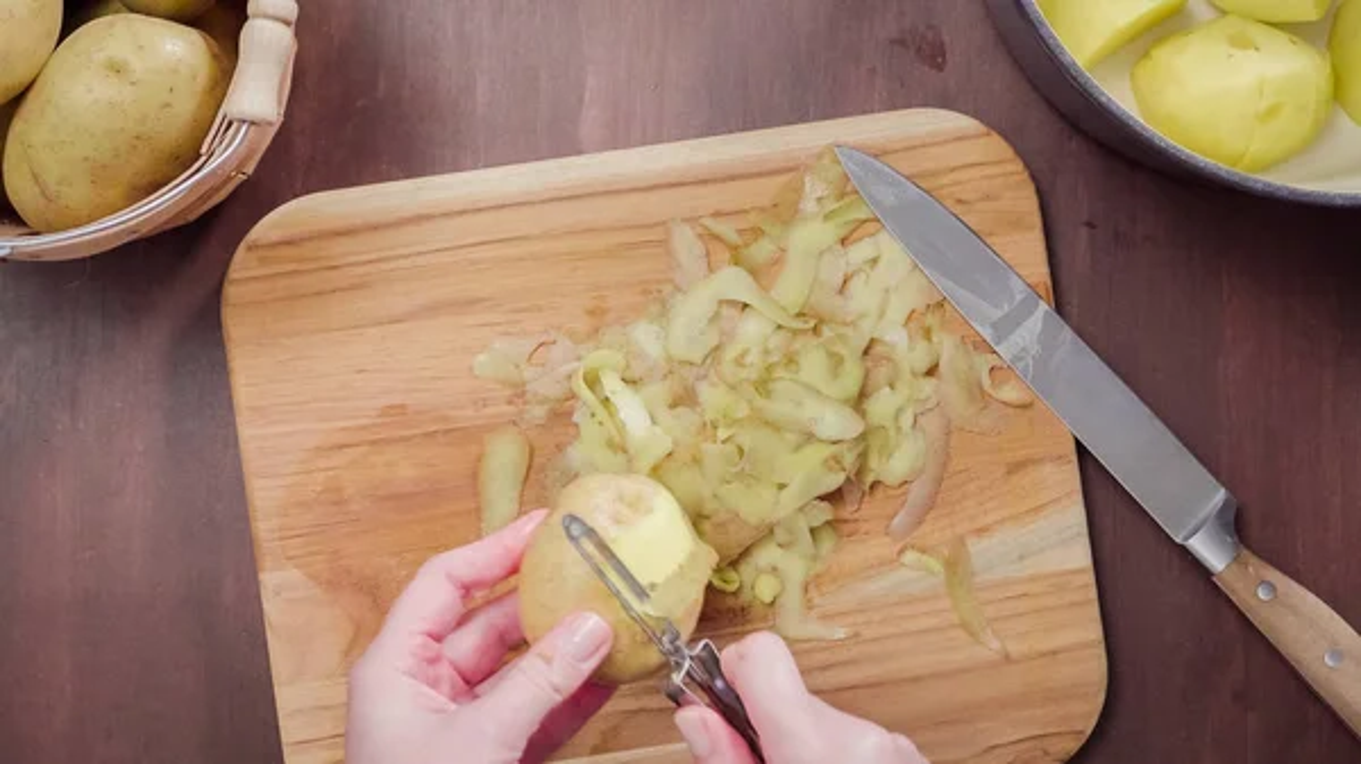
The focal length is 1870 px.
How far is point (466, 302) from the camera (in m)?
0.772
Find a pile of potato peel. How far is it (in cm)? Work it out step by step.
Position in the image: (765, 391)
Endpoints: (484, 454), (996, 359)
Size in the image = √((996 − 484)² + (454 − 359)²) = 521 px
Real size ≈ 21.4 cm
Distance = focal length × real size / size in the image = 1870 × 21.4 / 521 = 76.8 cm
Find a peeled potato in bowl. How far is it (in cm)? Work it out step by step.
Position in the image: (1235, 91)
Endpoints: (1130, 80), (1330, 100)
Size in the image = √((1330 − 1130)² + (100 − 80)²) = 201 px
Real size ≈ 7.4 cm
Distance = focal length × real size / size in the image = 1870 × 7.4 / 201 = 68.8 cm
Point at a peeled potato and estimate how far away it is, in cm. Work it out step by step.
Position in the image: (636, 547)
Endpoints: (536, 640), (668, 493)
Size in the image = √((668 − 536)² + (640 − 493)²) = 198 px
Real size ≈ 7.3 cm
Distance = focal length × real size / size in the image = 1870 × 7.3 / 198 = 68.9 cm
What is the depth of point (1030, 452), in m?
0.773
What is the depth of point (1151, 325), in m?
0.794
